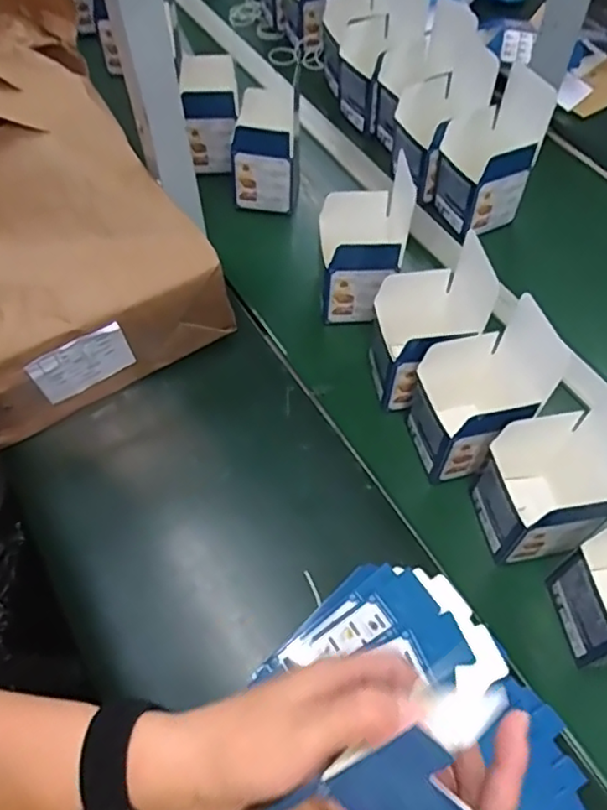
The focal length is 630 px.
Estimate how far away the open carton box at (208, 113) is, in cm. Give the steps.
Opposite edges: (206, 55), (214, 173)
Physical size ~ 16.4 cm
Apparent size = sqrt((214 - 206)**2 + (173 - 55)**2) = 118 px
Depth = focal length * physical size / apparent size = 630 * 16.4 / 118 = 87.6 cm
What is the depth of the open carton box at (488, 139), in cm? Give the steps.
Opposite edges: (520, 62), (456, 235)
Physical size ~ 22.7 cm
Apparent size = sqrt((520 - 456)**2 + (235 - 62)**2) = 184 px
Depth = focal length * physical size / apparent size = 630 * 22.7 / 184 = 77.7 cm
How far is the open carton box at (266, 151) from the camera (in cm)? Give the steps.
Opposite edges: (266, 89), (259, 211)
Physical size ~ 16.3 cm
Apparent size = sqrt((266 - 259)**2 + (211 - 89)**2) = 122 px
Depth = focal length * physical size / apparent size = 630 * 16.3 / 122 = 84.2 cm
